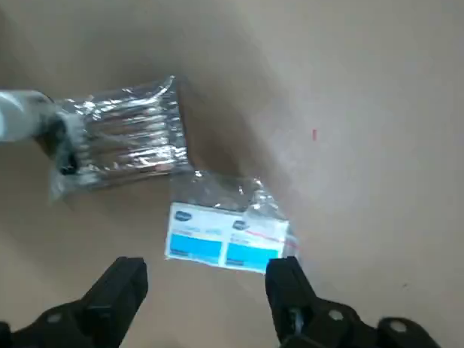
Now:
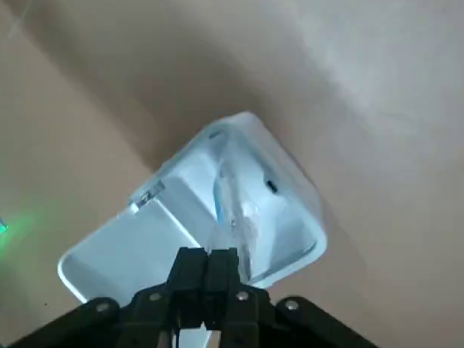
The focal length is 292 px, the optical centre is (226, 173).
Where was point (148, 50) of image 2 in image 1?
[65, 293]
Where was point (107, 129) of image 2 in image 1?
out of view
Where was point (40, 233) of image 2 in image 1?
out of view
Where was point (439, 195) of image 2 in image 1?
out of view
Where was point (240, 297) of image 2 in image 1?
on the gripper
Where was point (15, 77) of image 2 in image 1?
out of view
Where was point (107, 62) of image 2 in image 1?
[1, 301]
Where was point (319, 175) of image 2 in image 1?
out of view
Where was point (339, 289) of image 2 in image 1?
out of view
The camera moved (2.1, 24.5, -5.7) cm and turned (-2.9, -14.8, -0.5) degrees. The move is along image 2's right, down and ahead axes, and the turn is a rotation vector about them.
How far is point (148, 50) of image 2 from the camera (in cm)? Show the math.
Same point in image 1: (65, 293)
Lens distortion: small
Corrected for the turn = (65, 293) rotated by (2.9, 14.8, 0.5) degrees = (154, 264)
Parallax in y = 264 - 50 = 214 px
Pixels from centre = 264 - 173 = 91 px
Depth = (focal length * move down - pixels from centre * move ahead) / parallax = (292 * 24.5 - 91 * (-5.7)) / 214 = (7154 - (-518.7)) / 214 = 7672.7 / 214 = 35.9 cm
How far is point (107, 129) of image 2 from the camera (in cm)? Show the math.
Same point in image 1: out of view, so can't triangulate
Estimated depth ~ 40.4 cm
